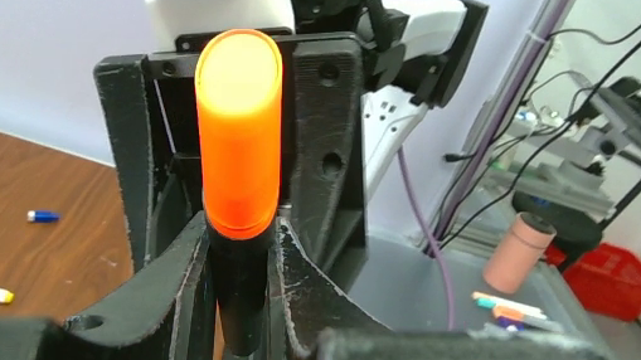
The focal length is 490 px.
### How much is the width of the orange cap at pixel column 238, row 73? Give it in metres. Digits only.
0.015

